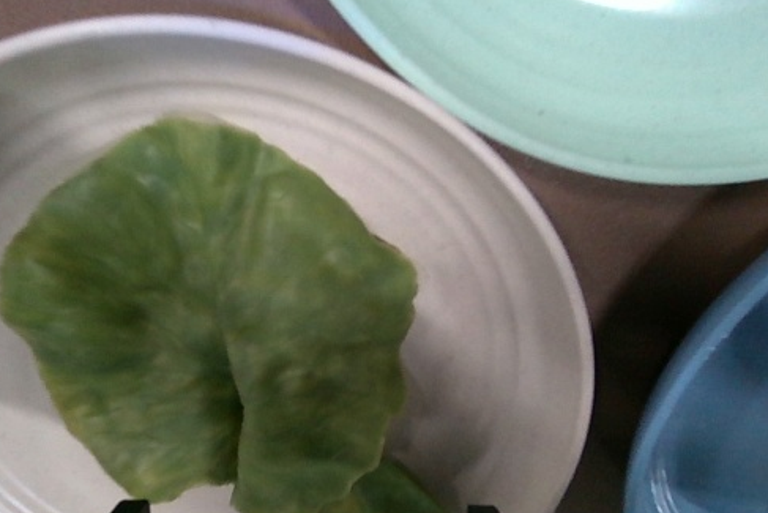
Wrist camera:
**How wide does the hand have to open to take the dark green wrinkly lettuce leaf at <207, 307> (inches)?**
4.0

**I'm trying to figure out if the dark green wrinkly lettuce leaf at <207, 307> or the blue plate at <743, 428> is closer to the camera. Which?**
dark green wrinkly lettuce leaf

